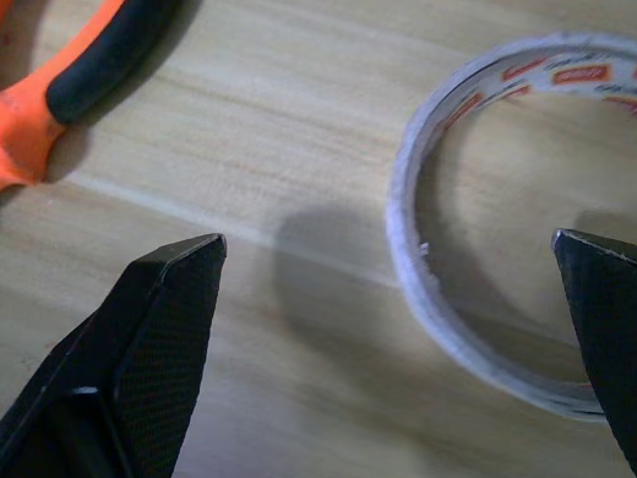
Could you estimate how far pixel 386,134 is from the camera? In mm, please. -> It's roughly 125 mm from the lens.
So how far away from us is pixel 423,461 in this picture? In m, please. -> Approximately 0.109 m.
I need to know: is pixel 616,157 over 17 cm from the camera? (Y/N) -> N.
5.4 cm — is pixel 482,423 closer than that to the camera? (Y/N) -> N.
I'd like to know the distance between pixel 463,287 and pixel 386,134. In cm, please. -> Approximately 4.4 cm.
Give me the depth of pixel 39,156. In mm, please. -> The depth is 125 mm.
